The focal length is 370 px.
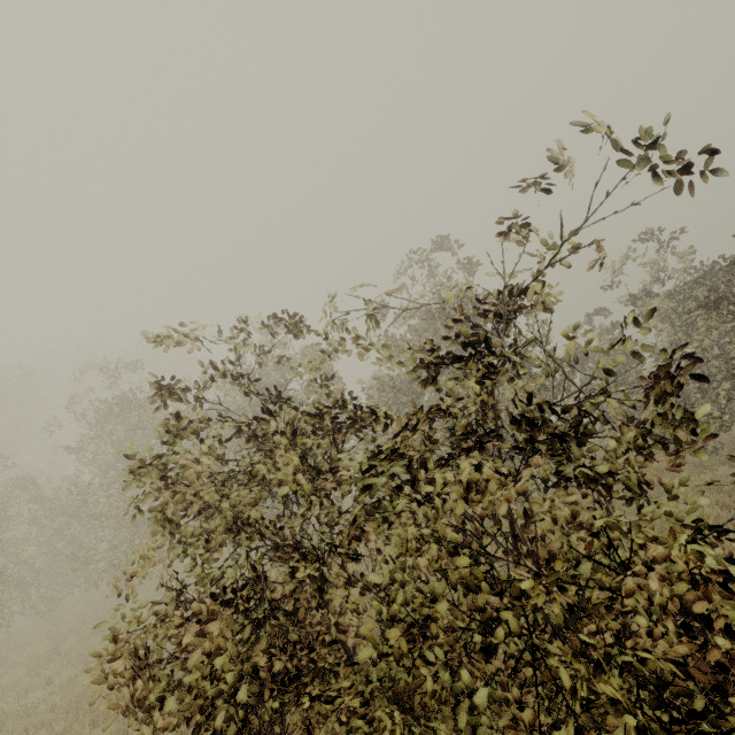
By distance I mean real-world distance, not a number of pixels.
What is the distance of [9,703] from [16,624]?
6.67 metres

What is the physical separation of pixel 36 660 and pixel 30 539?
172 inches

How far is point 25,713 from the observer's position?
23.6ft

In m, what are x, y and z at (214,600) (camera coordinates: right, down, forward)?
(-0.74, 1.13, 1.78)

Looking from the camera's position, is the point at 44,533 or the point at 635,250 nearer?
the point at 635,250

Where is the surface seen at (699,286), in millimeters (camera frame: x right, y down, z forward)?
(6983, -1701, 7719)

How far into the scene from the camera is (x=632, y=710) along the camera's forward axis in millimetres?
1114

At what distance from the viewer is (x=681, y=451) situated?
1.69m

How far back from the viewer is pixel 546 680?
4.80 feet

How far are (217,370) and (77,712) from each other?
8.03 metres

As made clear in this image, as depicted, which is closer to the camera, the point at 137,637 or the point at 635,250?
the point at 137,637

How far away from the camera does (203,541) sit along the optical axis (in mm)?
2342

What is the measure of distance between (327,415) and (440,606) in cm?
134

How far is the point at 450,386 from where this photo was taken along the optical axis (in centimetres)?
262

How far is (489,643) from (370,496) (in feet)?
4.33

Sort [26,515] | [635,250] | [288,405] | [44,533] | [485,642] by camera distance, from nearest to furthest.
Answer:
[485,642], [288,405], [635,250], [44,533], [26,515]

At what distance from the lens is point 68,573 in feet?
37.4

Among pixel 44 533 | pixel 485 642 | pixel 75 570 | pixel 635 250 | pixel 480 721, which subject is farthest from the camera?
pixel 44 533

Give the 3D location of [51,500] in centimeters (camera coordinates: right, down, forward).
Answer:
(-1032, 433, 1199)

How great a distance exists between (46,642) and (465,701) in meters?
12.7

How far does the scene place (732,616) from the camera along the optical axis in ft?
5.25

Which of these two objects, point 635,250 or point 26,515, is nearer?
point 635,250
